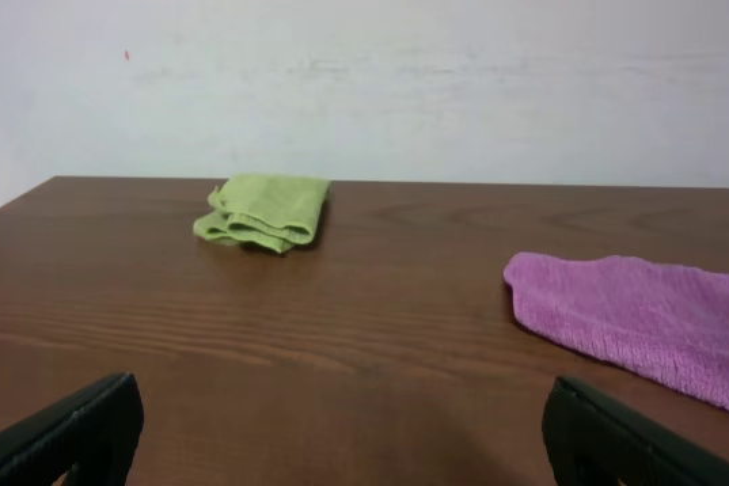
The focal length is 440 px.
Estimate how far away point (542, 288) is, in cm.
39.3
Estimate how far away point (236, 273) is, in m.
0.444
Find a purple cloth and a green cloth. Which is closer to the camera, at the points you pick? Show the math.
Purple cloth: pixel (671, 321), depth ≈ 35.2 cm
Green cloth: pixel (268, 207), depth ≈ 48.0 cm
Comparison: 35.2 < 48.0
Closer: purple cloth
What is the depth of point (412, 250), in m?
0.466
